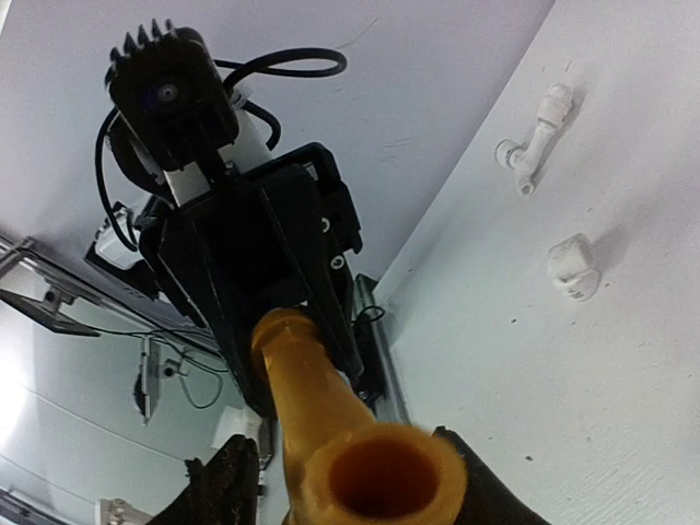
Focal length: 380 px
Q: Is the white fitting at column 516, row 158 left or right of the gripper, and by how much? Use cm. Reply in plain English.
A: I need to move sideways to line up with the white fitting at column 516, row 158, and the move is 22.1 cm to the right.
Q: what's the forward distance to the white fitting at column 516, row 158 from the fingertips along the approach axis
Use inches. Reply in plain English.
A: Counting only the direction the gripper points, the white fitting at column 516, row 158 is ahead of the jaw tips by 15.2 in.
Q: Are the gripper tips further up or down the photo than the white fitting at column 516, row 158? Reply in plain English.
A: In the photo, the gripper tips appear further down.
